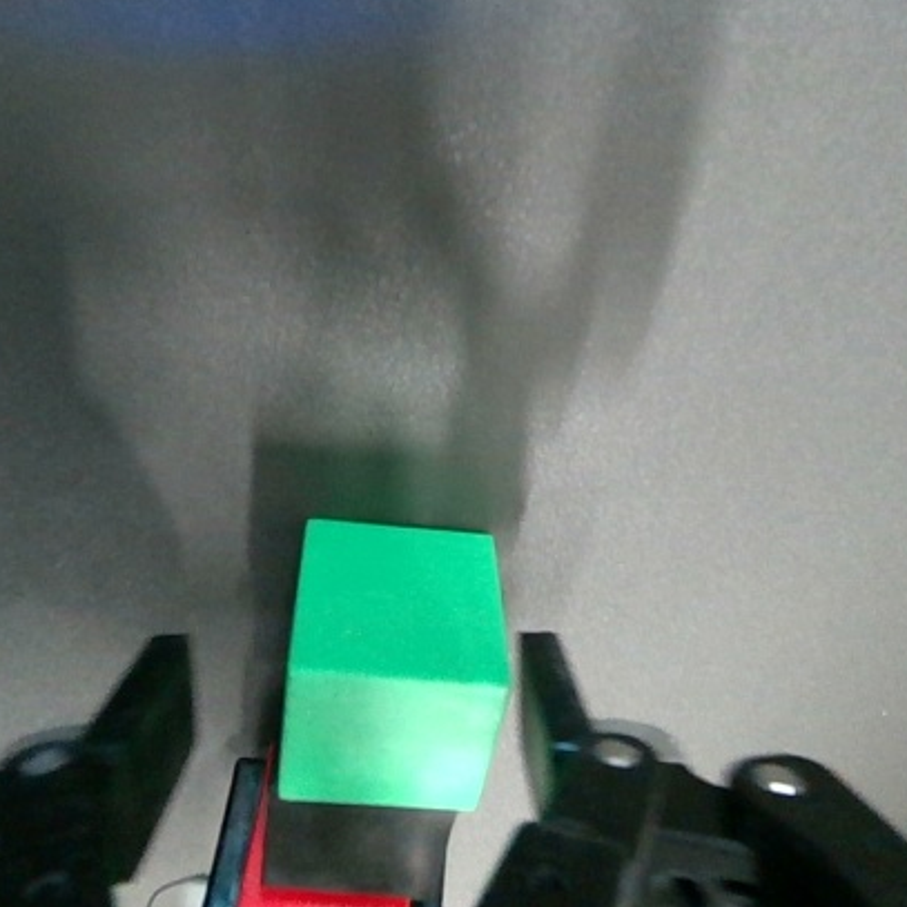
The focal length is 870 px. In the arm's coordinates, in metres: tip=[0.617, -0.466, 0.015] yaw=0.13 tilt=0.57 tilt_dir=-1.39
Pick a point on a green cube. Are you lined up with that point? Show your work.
Green cube: pixel (400, 671)
Going straight down, the gripper lands at: (356, 628)
Offset right in the image ≈ 0.009 m
Offset up in the image ≈ 0.036 m (measured in the arm's xy plane; from this camera angle, the point appears below the landing spot)
Image right, in the arm's axes = (cos(yaw), sin(yaw)) = (cos(0.13), sin(0.13)) = (0.992, 0.130)
Image up, in the arm's axes = (-sin(yaw), cos(yaw)) = (-0.130, 0.992)
Move = offset right × image right + offset up × image up = 0.009 × (0.992, 0.130) + 0.036 × (-0.130, 0.992) = (0.004, 0.037) m
New position = tip + move = (0.617, -0.466) + (0.004, 0.037) = (0.621, -0.429) m
Length of the move = √(0.004² + 0.037²) = 0.037 m
Lined up (within 0.02 m)? 0.037 ≥ 0.02, so no
